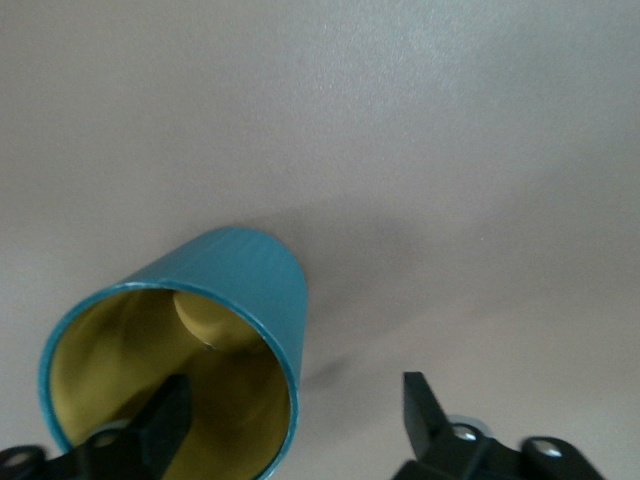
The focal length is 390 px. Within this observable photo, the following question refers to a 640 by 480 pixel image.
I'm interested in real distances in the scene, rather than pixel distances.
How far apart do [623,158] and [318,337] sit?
17.8cm

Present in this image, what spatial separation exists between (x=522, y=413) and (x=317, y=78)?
21.4cm

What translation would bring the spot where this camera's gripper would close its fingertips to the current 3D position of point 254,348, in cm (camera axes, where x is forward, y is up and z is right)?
(3.5, 0.5, -2.4)

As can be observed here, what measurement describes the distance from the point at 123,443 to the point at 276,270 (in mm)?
80

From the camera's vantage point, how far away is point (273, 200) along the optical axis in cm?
19.6

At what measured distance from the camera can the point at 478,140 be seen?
0.616 feet

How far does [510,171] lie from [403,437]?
15.9 centimetres

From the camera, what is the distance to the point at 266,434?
14.6cm

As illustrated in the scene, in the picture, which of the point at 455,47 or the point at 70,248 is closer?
the point at 455,47

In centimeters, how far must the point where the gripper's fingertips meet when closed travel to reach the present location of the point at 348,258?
6.8

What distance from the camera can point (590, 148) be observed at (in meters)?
0.19

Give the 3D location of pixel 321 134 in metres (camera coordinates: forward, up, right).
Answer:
(0.189, 0.052, -0.001)

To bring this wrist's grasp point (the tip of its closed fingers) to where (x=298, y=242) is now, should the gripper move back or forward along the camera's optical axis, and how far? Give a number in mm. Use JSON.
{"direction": "forward", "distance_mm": 37}

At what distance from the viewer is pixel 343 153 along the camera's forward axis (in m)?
0.19

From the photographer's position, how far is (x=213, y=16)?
179 mm

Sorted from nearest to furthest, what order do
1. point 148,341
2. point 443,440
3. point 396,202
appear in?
point 443,440
point 148,341
point 396,202

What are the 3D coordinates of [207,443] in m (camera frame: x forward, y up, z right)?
(0.151, -0.079, -0.045)

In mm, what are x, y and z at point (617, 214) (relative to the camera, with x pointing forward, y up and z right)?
(194, 14, 149)

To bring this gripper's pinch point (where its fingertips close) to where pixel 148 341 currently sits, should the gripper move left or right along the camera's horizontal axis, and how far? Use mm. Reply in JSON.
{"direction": "left", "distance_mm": 66}

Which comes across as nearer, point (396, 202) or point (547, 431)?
point (396, 202)

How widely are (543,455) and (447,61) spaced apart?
162mm

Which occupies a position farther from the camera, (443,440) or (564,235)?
(564,235)

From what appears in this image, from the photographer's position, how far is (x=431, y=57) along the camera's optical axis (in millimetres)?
180

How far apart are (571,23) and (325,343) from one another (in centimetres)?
19.6

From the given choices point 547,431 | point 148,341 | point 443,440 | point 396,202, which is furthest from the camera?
point 547,431

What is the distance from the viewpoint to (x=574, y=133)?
0.609 feet

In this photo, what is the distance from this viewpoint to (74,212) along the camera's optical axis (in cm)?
20.0
